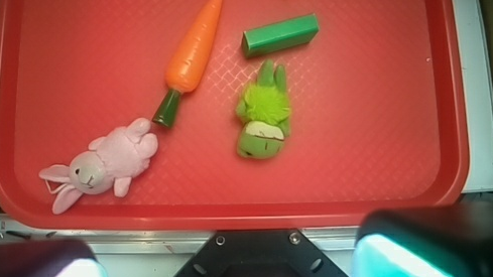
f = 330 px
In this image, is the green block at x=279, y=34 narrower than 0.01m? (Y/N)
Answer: N
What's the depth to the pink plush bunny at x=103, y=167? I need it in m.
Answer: 0.267m
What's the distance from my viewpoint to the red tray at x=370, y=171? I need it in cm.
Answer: 29.9cm
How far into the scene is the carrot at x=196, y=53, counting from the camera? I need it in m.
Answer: 0.285m
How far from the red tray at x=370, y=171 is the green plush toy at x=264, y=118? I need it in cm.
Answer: 11.2cm
